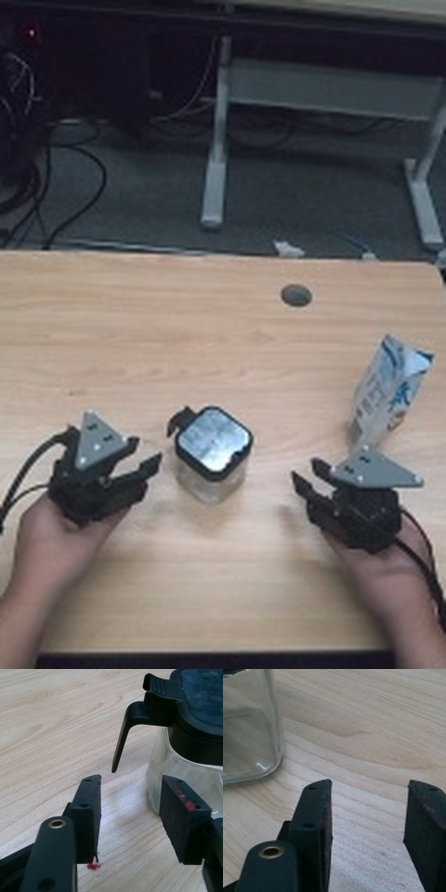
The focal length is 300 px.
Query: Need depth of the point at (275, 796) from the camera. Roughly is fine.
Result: 16 centimeters.
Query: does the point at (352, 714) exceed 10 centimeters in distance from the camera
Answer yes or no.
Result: Yes.
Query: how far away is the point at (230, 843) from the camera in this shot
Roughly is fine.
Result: 14 centimeters.
